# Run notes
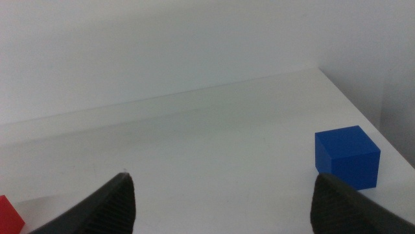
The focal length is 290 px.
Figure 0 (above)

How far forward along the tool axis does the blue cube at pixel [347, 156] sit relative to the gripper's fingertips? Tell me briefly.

I'd say 6.2 in.

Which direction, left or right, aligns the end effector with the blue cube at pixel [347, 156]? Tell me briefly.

Right for the blue cube at pixel [347, 156].

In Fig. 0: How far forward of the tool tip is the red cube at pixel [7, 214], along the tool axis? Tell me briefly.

Estimated 7.3 in.

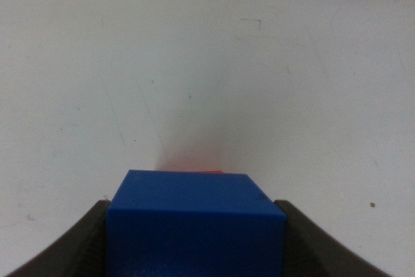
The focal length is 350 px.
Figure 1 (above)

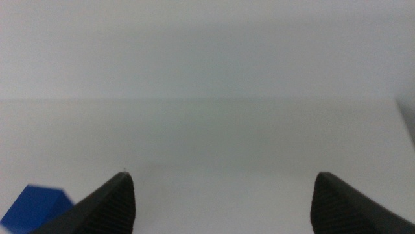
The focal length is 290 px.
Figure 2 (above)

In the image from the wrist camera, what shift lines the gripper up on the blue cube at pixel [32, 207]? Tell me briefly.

It needs 8.5 in to the left and 6.0 in down.

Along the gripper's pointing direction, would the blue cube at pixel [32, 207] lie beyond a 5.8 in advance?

yes

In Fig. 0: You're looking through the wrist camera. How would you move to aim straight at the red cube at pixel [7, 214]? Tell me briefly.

That's 9.6 in to the left and 6.2 in down.

